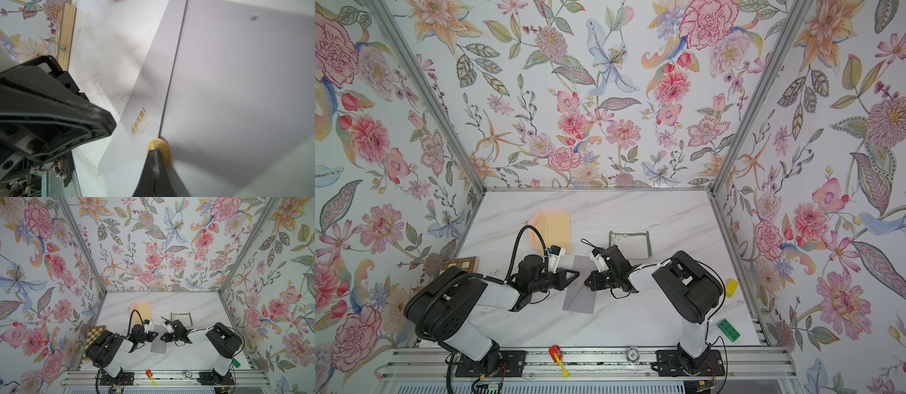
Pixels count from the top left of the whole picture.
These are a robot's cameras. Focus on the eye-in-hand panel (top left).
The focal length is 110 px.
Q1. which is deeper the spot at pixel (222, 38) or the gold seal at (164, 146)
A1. the gold seal at (164, 146)

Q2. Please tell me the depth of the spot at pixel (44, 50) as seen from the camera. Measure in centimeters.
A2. approx. 45.0 cm

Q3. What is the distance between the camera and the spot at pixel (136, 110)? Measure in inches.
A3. approx. 4.8 in

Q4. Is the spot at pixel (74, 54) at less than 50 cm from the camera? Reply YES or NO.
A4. YES

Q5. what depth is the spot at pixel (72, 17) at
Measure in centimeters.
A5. approx. 33.5 cm

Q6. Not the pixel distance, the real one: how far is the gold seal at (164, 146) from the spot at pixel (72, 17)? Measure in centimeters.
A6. approx. 43.9 cm

